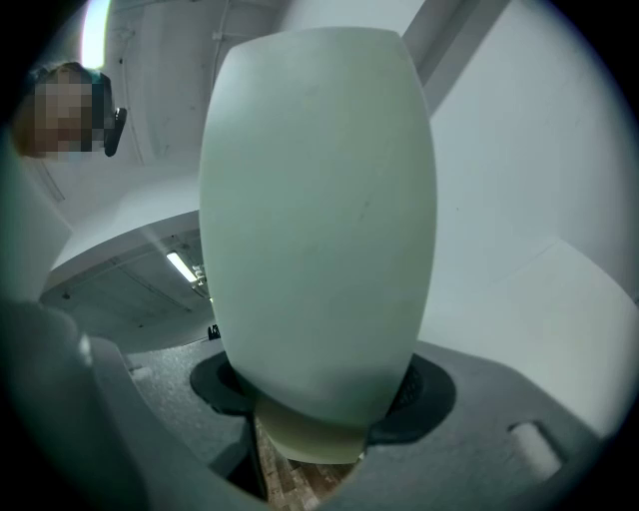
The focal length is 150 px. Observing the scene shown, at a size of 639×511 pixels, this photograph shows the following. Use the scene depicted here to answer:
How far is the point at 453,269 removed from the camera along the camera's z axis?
1.579ft

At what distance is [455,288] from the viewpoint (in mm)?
487

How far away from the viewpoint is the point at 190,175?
1.183 meters

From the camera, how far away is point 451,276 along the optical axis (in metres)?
0.494

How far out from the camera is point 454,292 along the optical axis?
493 millimetres

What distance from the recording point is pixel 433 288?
56.9cm

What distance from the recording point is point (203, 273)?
9.235 feet

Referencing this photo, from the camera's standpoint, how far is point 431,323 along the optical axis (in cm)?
60.3
